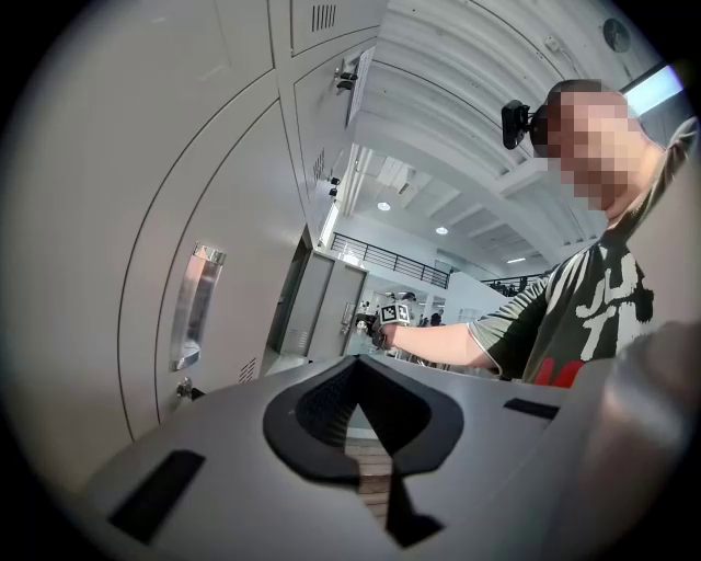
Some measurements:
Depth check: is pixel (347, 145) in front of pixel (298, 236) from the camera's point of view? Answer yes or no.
No
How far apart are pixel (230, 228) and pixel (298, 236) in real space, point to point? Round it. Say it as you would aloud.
Twenty-four centimetres
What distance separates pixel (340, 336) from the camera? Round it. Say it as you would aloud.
Sixty-seven centimetres
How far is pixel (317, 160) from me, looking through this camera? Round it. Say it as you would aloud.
Twenty-nine centimetres
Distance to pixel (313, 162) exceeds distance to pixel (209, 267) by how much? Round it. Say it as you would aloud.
Sixteen centimetres
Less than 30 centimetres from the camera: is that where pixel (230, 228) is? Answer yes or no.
Yes
